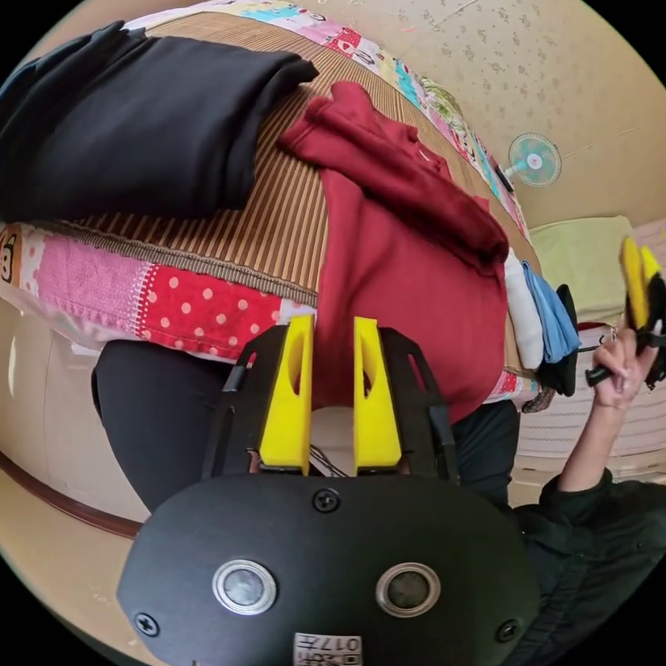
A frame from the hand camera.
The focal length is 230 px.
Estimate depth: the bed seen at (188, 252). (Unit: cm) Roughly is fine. The bed seen at (188, 252) sits about 18 centimeters away.
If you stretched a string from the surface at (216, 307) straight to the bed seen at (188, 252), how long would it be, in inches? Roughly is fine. Roughly 2 inches.
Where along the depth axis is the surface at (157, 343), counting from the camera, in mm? About 180 millimeters.
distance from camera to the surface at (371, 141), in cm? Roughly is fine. Approximately 23 centimeters.
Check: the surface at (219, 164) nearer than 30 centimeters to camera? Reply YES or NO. YES.
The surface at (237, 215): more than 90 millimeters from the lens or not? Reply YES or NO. YES.
